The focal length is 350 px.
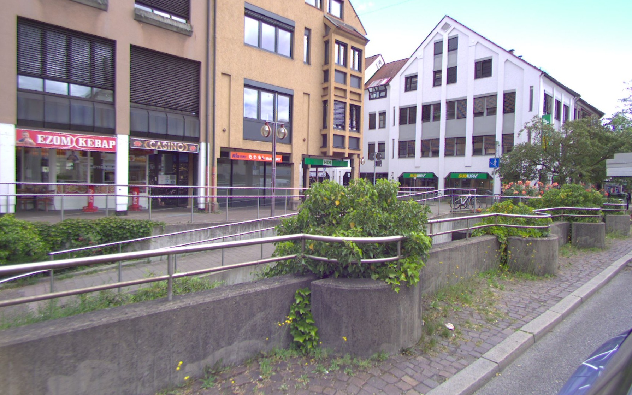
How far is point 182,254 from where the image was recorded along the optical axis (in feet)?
38.3

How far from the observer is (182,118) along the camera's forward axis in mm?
14665

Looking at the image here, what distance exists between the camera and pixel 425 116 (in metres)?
38.4

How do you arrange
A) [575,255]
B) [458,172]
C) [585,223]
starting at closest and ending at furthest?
[575,255] < [585,223] < [458,172]

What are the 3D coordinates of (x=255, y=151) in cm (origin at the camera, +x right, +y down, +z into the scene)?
(-324, -241, 1874)

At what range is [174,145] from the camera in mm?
14578

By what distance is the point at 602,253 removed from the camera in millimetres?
7913

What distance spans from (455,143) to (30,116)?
31.0 m

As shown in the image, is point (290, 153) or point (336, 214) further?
point (290, 153)

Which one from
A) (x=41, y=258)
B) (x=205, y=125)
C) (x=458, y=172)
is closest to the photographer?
(x=41, y=258)

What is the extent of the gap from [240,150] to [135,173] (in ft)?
18.0

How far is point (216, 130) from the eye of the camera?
15723mm

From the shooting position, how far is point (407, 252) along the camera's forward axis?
13.2 metres

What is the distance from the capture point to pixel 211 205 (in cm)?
1567

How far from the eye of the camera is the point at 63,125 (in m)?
12.1

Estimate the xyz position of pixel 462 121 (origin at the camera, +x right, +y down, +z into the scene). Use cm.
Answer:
(1347, -669, 3214)

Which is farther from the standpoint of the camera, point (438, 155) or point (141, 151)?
point (438, 155)

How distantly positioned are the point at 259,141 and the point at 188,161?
3.67 meters

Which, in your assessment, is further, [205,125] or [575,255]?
[205,125]

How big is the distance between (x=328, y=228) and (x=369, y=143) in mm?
37165

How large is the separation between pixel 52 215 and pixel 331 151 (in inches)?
505

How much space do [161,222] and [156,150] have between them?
6.49m

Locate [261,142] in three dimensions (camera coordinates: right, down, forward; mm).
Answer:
(-2725, -2621, 17421)
